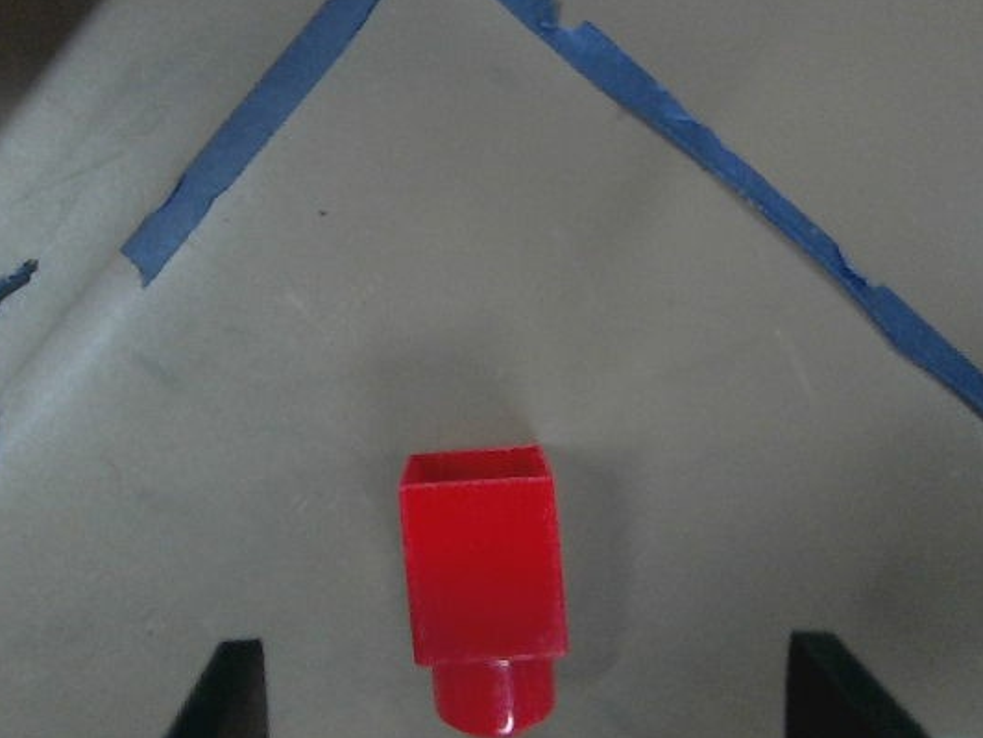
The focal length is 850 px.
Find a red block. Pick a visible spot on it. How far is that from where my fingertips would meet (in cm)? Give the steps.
Where the fingertips would meet: at (523, 661), depth ≈ 16.0 cm
Red block: at (481, 539), depth ≈ 16.8 cm
Forward = object depth - fingertip depth = 16.8 - 16.0 = 0.8 cm
Right of the fingertips ≈ -0.8 cm
Down from the fingertips ≈ -2.1 cm
Distance = sqrt(forward^2 + right^2 + down^2) = sqrt(0.8^2 + (-0.8)^2 + (-2.1)^2) = 2.4 cm
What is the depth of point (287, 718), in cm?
20.4
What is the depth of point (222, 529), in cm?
20.1
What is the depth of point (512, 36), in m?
0.19
